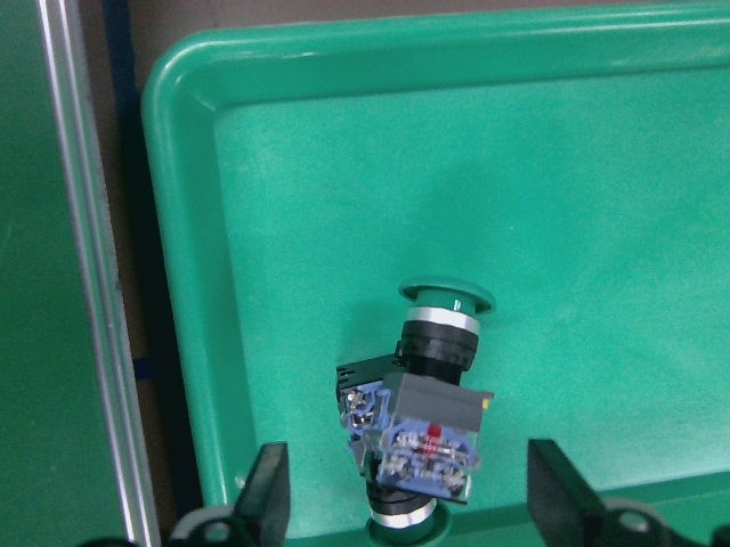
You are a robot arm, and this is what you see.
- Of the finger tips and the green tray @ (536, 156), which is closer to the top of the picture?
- The green tray @ (536, 156) is closer to the top edge than the finger tips.
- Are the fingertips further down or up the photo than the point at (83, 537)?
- In the photo, the fingertips appear further up.
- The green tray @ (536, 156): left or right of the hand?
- The answer is right.
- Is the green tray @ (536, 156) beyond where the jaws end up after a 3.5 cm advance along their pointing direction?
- Yes
